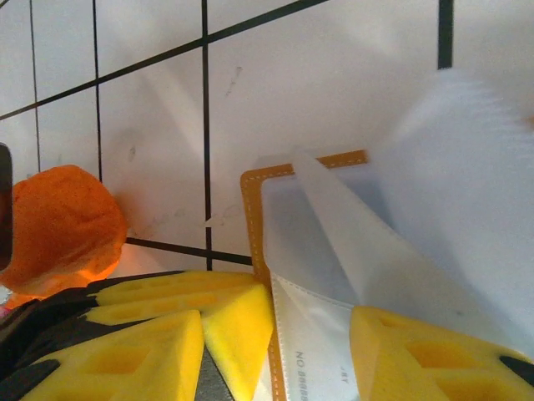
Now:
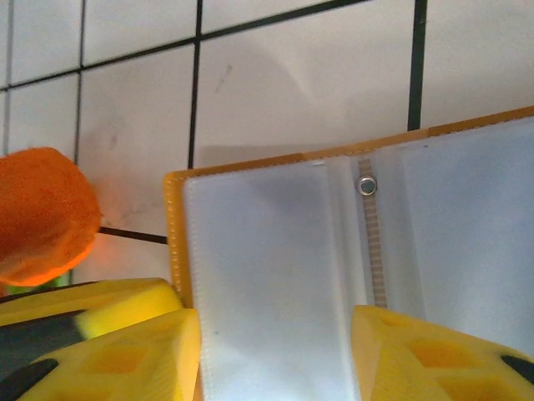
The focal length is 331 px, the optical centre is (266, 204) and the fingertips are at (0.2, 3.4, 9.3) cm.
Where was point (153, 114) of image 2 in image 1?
[167, 123]
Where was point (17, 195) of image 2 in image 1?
[45, 215]
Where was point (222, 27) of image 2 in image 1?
[227, 26]
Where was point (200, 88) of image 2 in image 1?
[211, 93]
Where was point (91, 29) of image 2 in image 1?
[103, 41]
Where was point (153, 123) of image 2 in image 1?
[169, 132]
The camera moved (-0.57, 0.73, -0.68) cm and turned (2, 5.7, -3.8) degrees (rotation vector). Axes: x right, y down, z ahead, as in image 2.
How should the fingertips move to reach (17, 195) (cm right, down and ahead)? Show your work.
Same point in image 1: (45, 215)
Lens distortion: small
Corrected for the turn = (45, 215) rotated by (-2, -5.7, 3.8) degrees = (-7, 211)
Shift in x = -7 - 17 = -24 px
Pixels from centre = -7 - 266 = -273 px
Depth = (focal length * move right - pixels from centre * move ahead) / shift = (331 * (-0.57) - (-273) * (-0.68)) / (-24) = (-188.67 - 185.64) / (-24) = -374.31 / (-24) = 15.6 cm
Right of the camera: about -11.9 cm
Down from the camera: about -0.4 cm
From the fingertips = (right, down, depth) - fingertips = (-11.9, -0.4, 15.6) - (0.2, 3.4, 9.3) = (-12.1, -3.8, 6.3) cm
Between the fingers? no
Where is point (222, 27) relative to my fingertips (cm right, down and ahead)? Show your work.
Same point in image 1: (227, 26)
Lens distortion: small
Corrected for the turn = (227, 26) rotated by (-2, -5.7, 3.8) degrees = (206, 35)
Shift in x = 206 - 222 = -16 px
Pixels from centre = 206 - 266 = -60 px
Depth = (focal length * move right - pixels from centre * move ahead) / shift = (331 * (-0.57) - (-60) * (-0.68)) / (-16) = (-188.67 - 40.8) / (-16) = -229.47 / (-16) = 14.3 cm
Right of the camera = (x - centre x) * depth / focal length = (222 - 266) * 14.3 / 331 = -1.9 cm
Down from the camera = (y - centre y) * depth / focal length = (27 - 204) * 14.3 / 331 = -7.6 cm
From the fingertips = (right, down, depth) - fingertips = (-1.9, -7.6, 14.3) - (0.2, 3.4, 9.3) = (-2.1, -11.0, 5.0) cm
Between the fingers? no
